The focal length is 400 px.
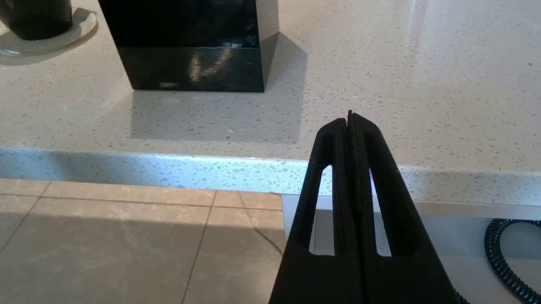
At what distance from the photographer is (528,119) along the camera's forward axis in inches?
12.40

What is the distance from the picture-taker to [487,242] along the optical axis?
18.92 inches

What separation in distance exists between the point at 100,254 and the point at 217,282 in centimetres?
34.4

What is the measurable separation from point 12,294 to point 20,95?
2.968 ft

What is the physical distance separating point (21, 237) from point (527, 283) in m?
1.284

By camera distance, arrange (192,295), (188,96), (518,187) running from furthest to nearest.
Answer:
(192,295)
(188,96)
(518,187)

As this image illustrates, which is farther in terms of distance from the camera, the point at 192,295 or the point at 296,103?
the point at 192,295

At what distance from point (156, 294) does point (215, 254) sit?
0.576ft

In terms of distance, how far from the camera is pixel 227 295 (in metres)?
1.024

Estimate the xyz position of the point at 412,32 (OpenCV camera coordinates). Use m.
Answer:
(0.161, -0.136, 0.432)

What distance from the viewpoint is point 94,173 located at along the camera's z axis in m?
0.333

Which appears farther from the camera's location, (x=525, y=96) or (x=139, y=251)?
(x=139, y=251)

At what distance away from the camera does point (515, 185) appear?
285mm

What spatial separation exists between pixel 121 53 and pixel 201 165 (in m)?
0.128

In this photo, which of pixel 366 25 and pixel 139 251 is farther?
pixel 139 251

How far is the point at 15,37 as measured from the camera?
47.7 centimetres

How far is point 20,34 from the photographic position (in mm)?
463

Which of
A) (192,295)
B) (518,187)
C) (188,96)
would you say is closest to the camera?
(518,187)

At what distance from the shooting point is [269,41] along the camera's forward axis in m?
0.374

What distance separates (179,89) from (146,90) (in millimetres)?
31

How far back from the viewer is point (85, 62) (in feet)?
1.394

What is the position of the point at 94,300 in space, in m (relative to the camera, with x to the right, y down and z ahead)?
(-0.427, 0.365, 1.026)

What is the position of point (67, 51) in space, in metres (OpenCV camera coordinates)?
(-0.215, -0.107, 0.446)
